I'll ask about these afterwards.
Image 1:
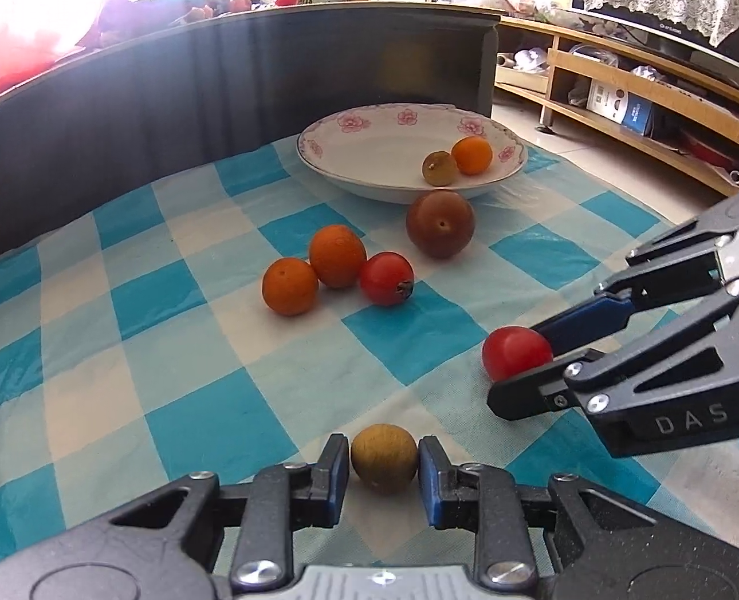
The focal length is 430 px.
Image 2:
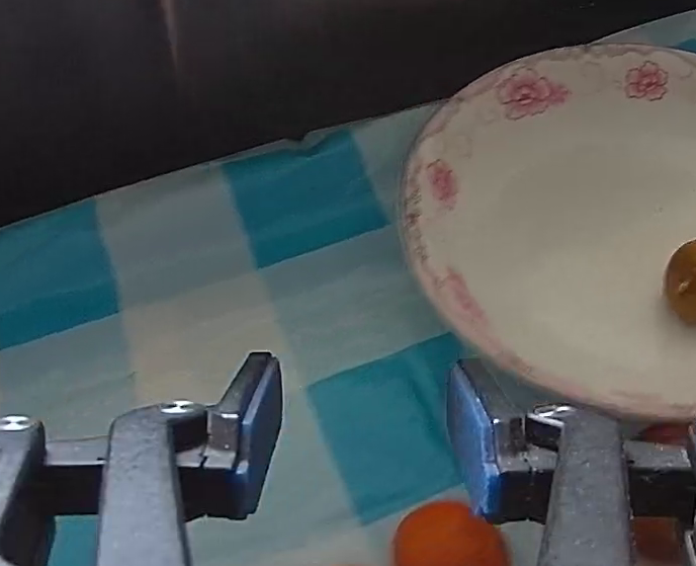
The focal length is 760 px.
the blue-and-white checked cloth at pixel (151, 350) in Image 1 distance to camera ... 20 cm
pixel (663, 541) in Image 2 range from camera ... 18 cm
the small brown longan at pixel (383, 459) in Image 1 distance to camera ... 13 cm
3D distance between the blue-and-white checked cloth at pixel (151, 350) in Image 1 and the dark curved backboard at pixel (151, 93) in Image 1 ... 22 cm
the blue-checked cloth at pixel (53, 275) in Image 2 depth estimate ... 29 cm
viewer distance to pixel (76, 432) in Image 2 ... 25 cm
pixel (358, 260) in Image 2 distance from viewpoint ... 29 cm
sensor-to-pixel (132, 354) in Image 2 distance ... 27 cm
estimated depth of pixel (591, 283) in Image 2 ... 26 cm
